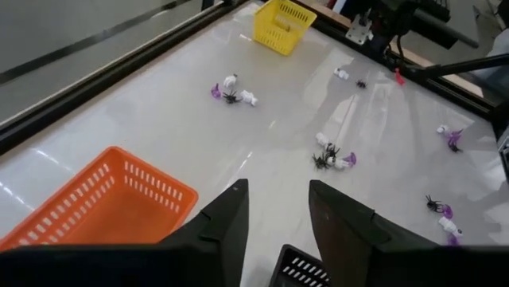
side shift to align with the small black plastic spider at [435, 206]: right 0.291 metres
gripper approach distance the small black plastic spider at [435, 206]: 0.275 metres
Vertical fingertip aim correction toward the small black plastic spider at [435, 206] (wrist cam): down
